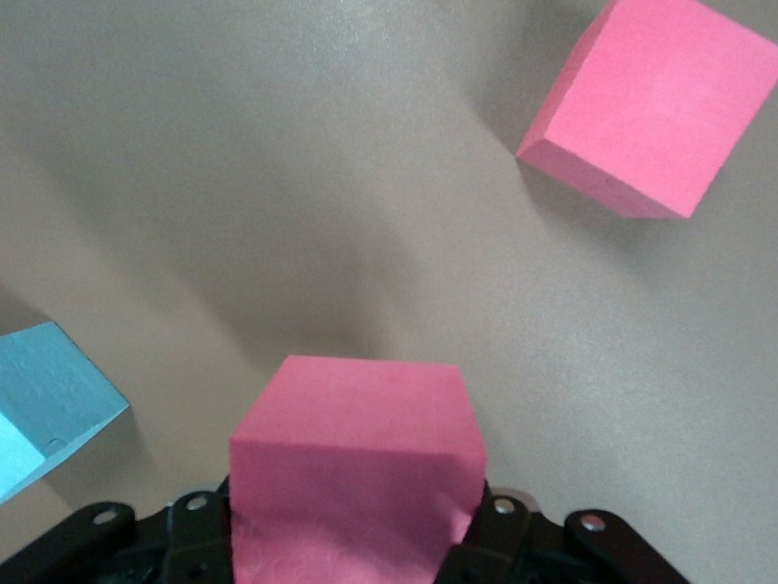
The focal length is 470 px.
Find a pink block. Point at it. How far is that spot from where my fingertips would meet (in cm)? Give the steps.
Where the fingertips would meet: pixel (363, 475), depth ≈ 16.4 cm
Pink block: pixel (358, 456), depth ≈ 10.8 cm
Ahead = object depth - fingertip depth = 10.8 - 16.4 = -5.6 cm
Right of the fingertips ≈ 0.2 cm
Down from the fingertips ≈ -2.6 cm
Distance = √(ahead² + right² + down²) = √((-5.6)² + 0.2² + (-2.6)²) = 6.2 cm
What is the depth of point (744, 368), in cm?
23.1
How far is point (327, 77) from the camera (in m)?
0.220
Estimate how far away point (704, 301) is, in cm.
22.6
